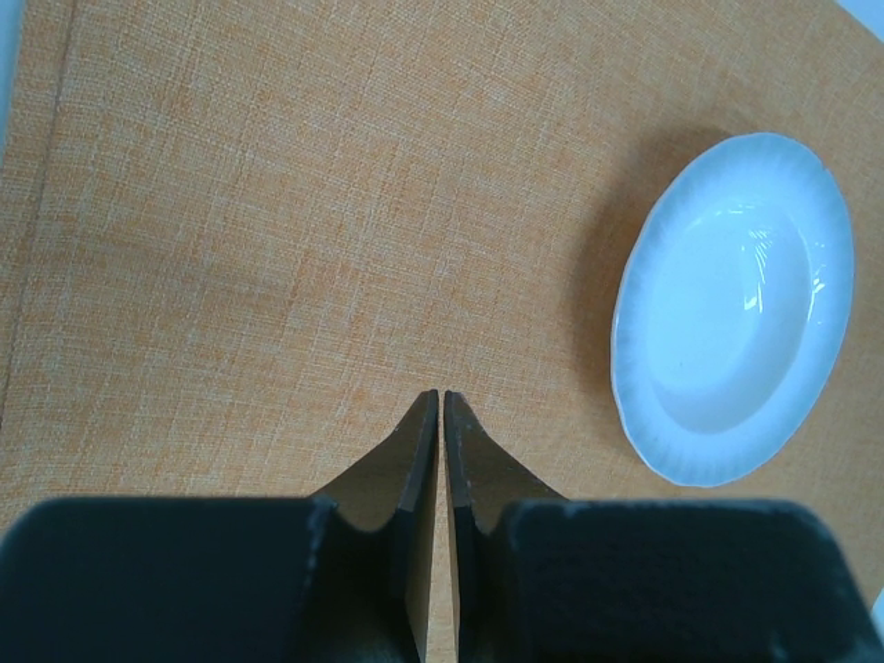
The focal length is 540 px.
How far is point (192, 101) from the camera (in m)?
0.189
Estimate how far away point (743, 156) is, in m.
0.276
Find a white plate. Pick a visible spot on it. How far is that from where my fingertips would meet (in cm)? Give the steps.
Where the fingertips would meet: at (438, 402), depth ≈ 14.9 cm
White plate: at (732, 314), depth ≈ 34.5 cm
Forward = object depth - fingertip depth = 34.5 - 14.9 = 19.6 cm
Right of the fingertips ≈ 18.6 cm
Down from the fingertips ≈ -3.4 cm
Straight-line distance = sqrt(forward^2 + right^2 + down^2) = sqrt(19.6^2 + 18.6^2 + (-3.4)^2) = 27.2 cm
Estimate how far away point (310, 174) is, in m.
0.212
